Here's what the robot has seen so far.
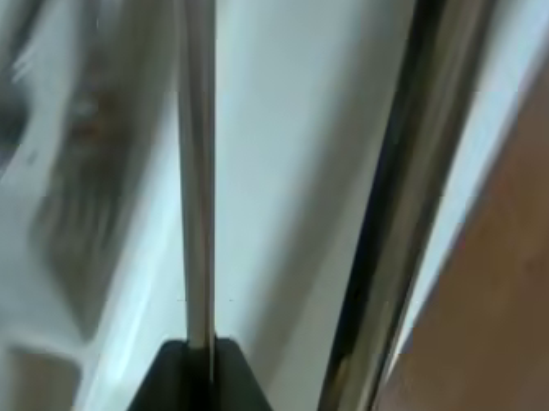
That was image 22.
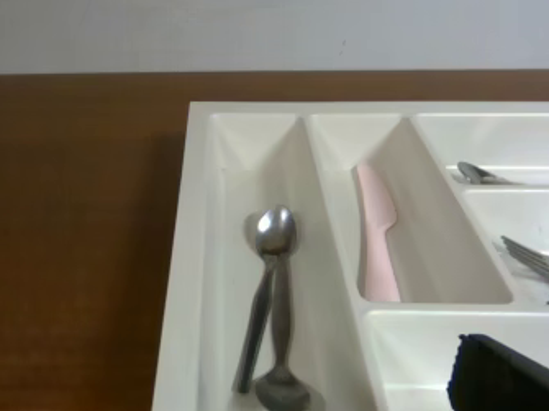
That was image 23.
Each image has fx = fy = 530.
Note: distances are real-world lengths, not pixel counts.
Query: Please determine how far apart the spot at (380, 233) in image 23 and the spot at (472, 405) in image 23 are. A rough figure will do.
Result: 28cm
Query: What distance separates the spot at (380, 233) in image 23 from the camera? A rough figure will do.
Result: 37cm
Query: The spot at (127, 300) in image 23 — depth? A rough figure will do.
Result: 32cm
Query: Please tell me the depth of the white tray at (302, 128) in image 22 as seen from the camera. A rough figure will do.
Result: 23cm
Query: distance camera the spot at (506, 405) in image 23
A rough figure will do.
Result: 9cm
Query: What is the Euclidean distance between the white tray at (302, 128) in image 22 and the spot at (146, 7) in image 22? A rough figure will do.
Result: 8cm
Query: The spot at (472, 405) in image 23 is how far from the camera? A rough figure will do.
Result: 10cm
